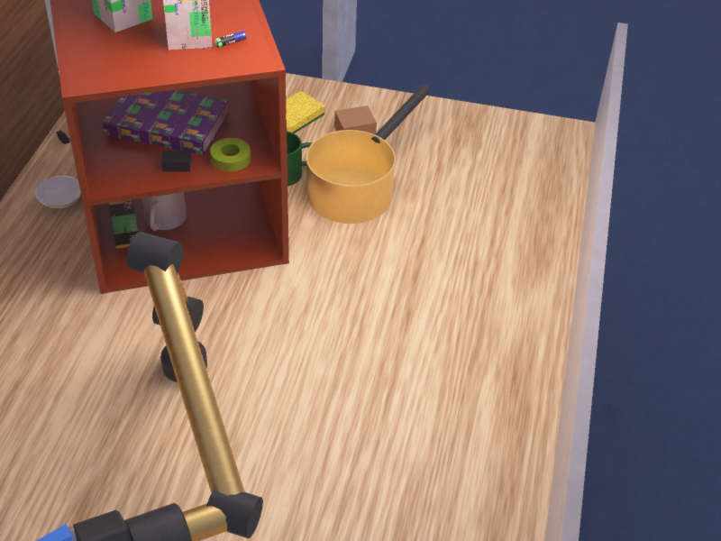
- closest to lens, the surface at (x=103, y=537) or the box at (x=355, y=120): the surface at (x=103, y=537)
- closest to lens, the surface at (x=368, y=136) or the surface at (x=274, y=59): the surface at (x=274, y=59)
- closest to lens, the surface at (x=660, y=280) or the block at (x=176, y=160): the block at (x=176, y=160)
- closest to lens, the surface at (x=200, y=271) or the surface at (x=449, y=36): the surface at (x=200, y=271)
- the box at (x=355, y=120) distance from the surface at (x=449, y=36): 1.8 meters
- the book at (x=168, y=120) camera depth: 1.9 meters
